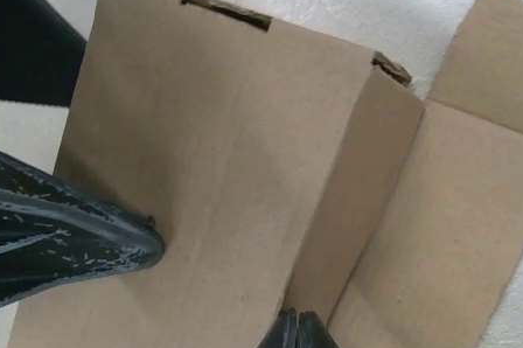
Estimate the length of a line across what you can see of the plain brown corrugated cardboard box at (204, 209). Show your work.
Physical size: about 10.4 cm
Edge pixels: (55, 172), (361, 248)
Size in pixels = sqrt((361 - 55)^2 + (248 - 172)^2) = 315 px
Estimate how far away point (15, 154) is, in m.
0.241
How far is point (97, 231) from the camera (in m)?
0.128
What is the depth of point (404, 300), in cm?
18.0
